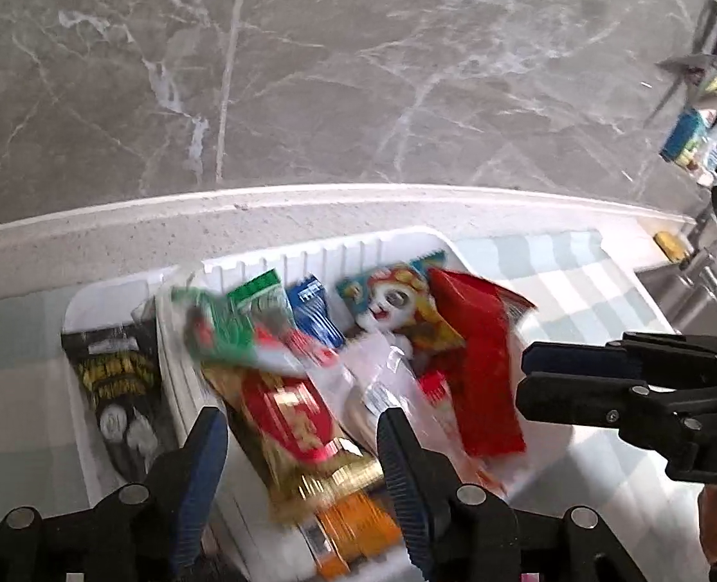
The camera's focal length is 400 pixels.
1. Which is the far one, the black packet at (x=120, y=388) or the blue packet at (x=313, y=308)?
The blue packet.
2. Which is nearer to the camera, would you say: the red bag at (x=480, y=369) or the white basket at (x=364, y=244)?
The red bag.
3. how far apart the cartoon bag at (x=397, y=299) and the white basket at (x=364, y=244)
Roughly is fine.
Approximately 9 cm.
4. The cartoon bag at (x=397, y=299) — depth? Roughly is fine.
Approximately 26 cm.
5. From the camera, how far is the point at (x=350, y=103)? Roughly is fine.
Approximately 26 cm.
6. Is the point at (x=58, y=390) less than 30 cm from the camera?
Yes.
